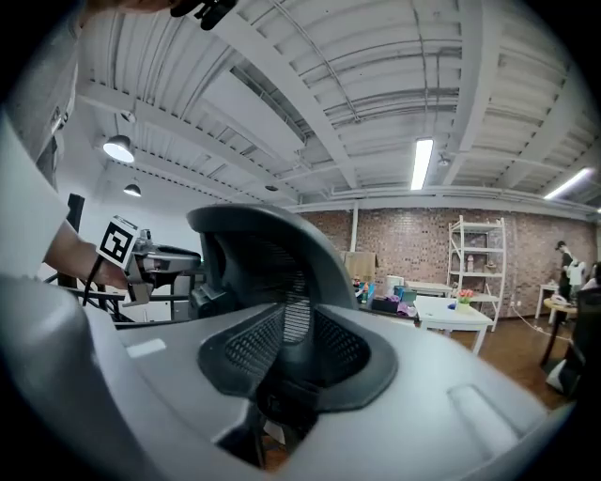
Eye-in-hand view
**Question:** Give the depth of the surface at (355, 280) relative to the camera. (in m)
**Answer:** Roughly 1.22 m

**Question:** Please tell me the depth of the surface at (416, 244) as seen from the camera. (in m)
**Answer:** Roughly 2.49 m

**Question:** Guess how far the surface at (300, 164) is from the lens. (in m)
**Answer:** Roughly 2.36 m

**Question:** what depth is the surface at (222, 180) at
(in m)
**Answer:** Roughly 3.87 m

**Question:** Estimate the true distance between the surface at (312, 137) and the surface at (334, 156). (in m)
**Answer:** Roughly 0.49 m

**Question:** Distance of the surface at (214, 158) from the lens (m)?
**Answer:** Roughly 2.70 m

**Question:** Tell me the distance from the camera to the surface at (312, 137). (in m)
**Answer:** Roughly 2.04 m

